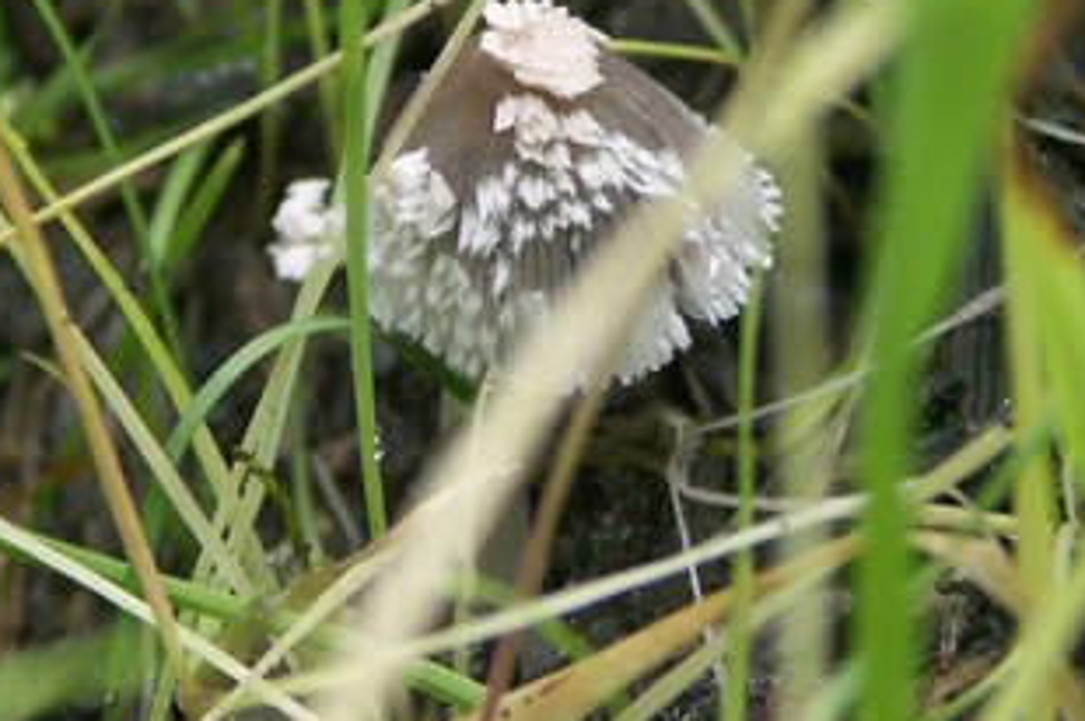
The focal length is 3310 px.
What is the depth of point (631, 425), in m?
0.191
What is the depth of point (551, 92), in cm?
16.5
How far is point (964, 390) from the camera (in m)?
0.181
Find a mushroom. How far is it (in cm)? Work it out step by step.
Location: (547, 197)
Edge pixels: (278, 218), (775, 187)
Size in the image = √((775 − 278)² + (218 − 187)²) = 498 px
True size ≈ 2.5 cm
Distance from the camera = focal length × true size / size in the image = 3310 × 2.5 / 498 = 16.6 cm
